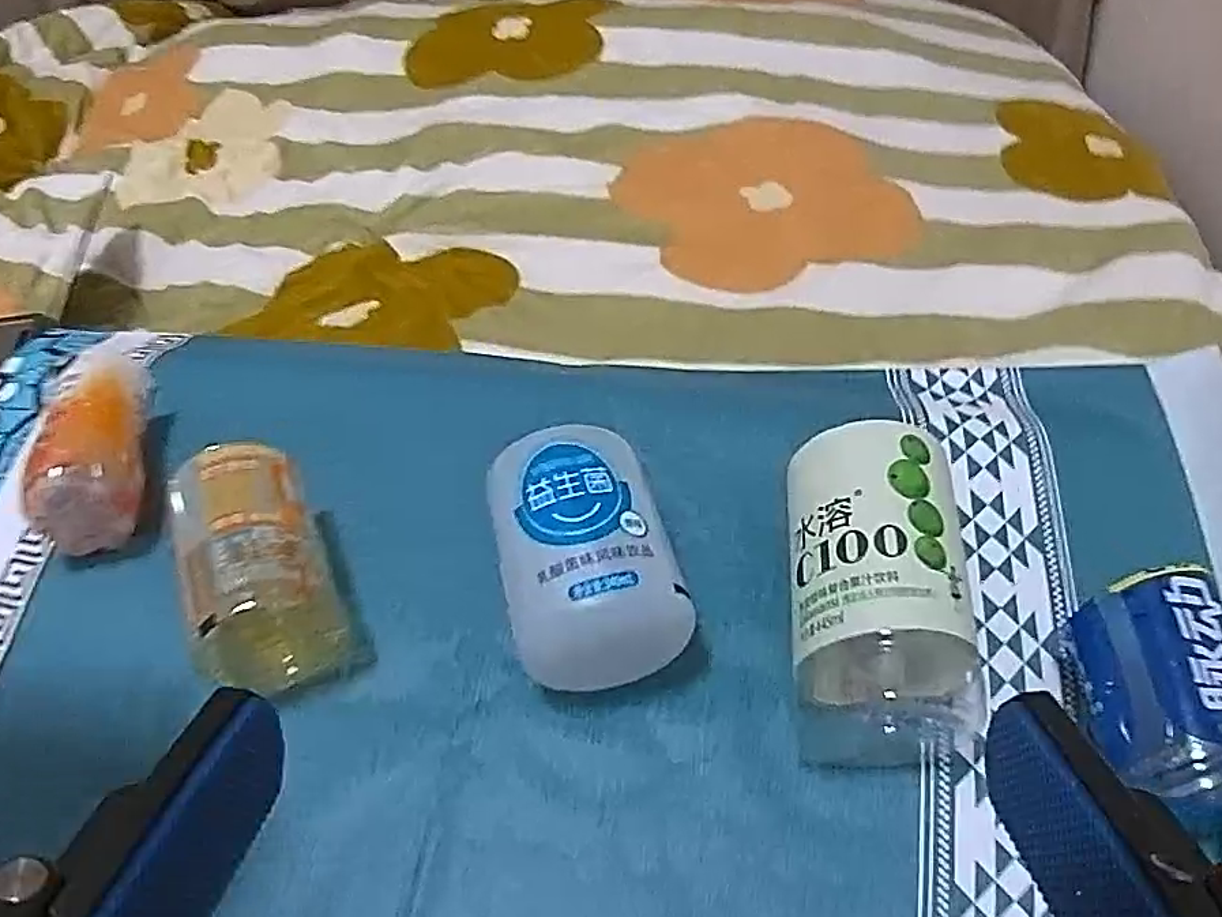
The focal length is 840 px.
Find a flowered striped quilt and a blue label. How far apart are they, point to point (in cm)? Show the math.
Flowered striped quilt: at (571, 173), depth: about 80.3 cm
Blue label: at (574, 496), depth: about 27.2 cm
Gap in the image plane: about 30.2 cm
Depth gap = 80.3 - 27.2 = 53.1 cm
Straight-line distance = sqrt(gap in the image plane^2 + depth gap^2) = sqrt(30.2^2 + 53.1^2) = 61.1 cm
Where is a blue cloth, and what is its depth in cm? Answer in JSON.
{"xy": [571, 868], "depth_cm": 25.3}
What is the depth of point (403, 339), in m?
0.67
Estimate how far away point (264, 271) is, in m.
0.76
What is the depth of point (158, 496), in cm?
35.6
